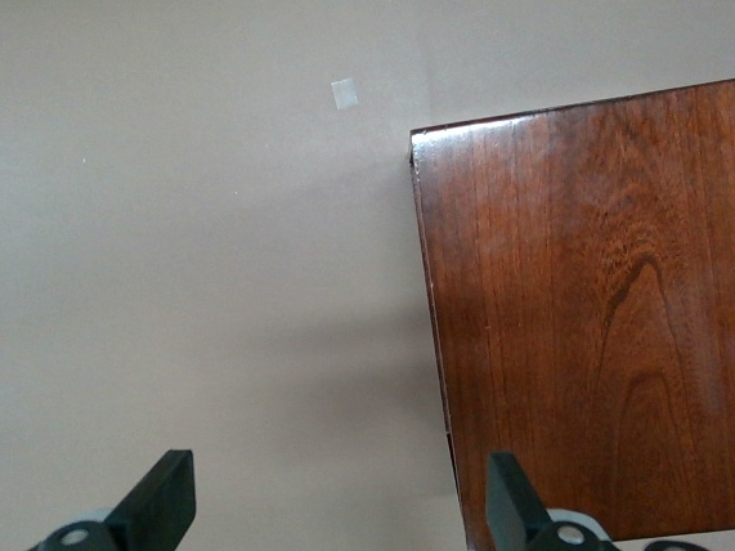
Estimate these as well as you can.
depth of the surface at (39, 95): 57 cm
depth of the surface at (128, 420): 63 cm
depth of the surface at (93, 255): 60 cm
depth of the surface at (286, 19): 54 cm
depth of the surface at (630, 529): 39 cm
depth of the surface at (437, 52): 54 cm
